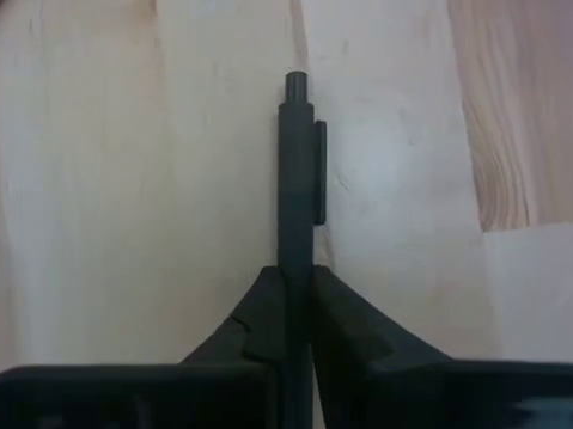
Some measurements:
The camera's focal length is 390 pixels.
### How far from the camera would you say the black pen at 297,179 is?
Around 9.5 centimetres.

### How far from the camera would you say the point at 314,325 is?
Around 8.4 centimetres.

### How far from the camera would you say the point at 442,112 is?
Around 10.2 centimetres.

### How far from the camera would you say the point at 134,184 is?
Around 9.4 centimetres.

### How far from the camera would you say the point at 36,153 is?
Around 9.2 centimetres.

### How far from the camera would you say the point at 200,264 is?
Around 9.4 centimetres.

